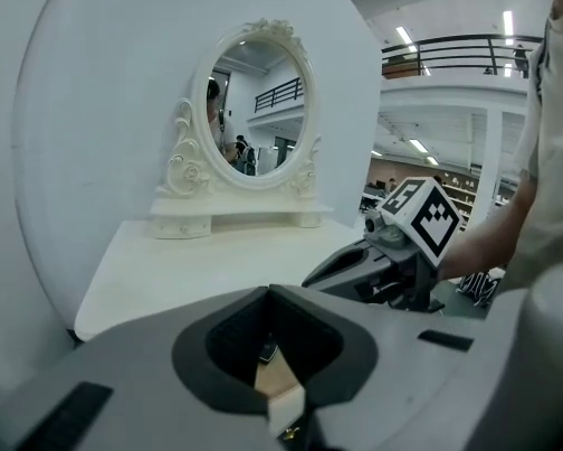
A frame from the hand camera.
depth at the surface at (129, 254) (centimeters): 33.6
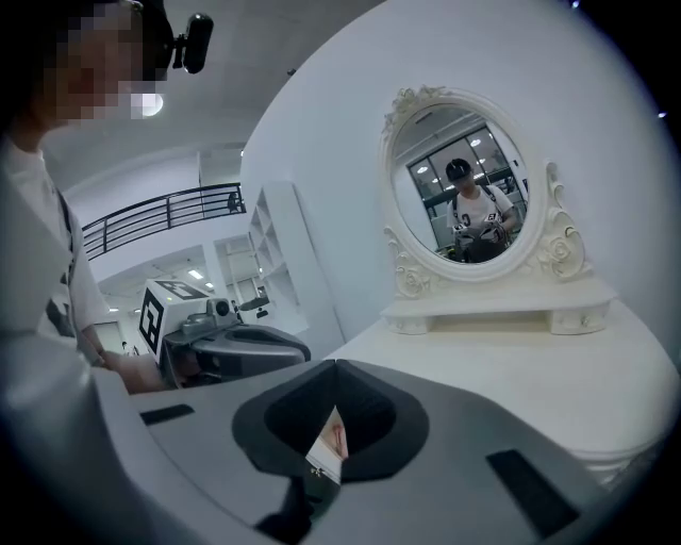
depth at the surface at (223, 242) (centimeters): 273.8
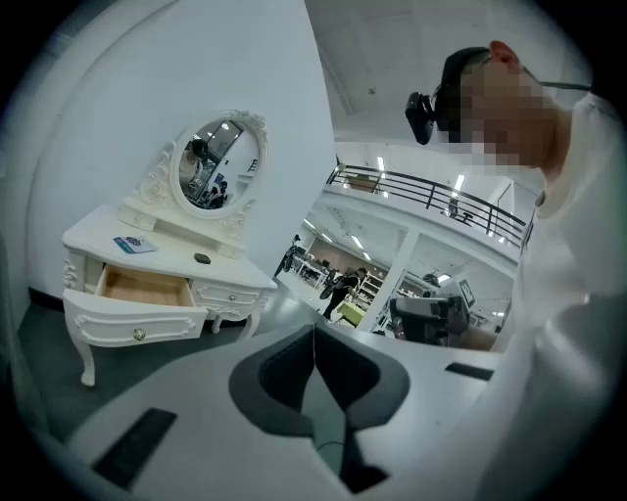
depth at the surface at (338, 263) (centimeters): 559.7
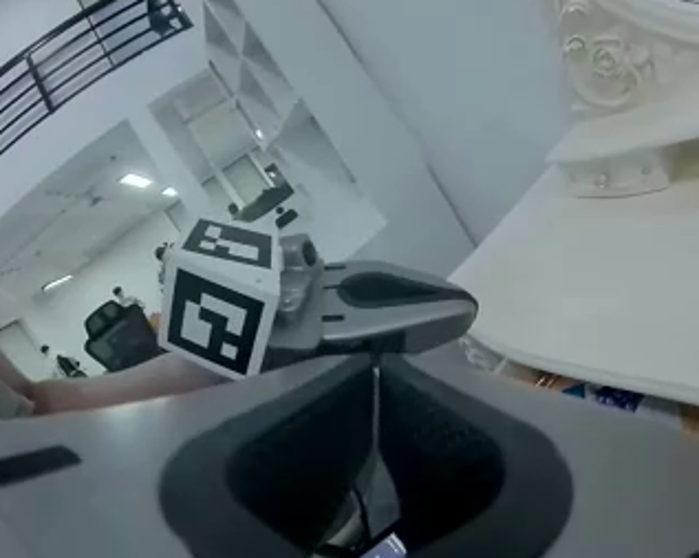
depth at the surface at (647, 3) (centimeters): 24.0
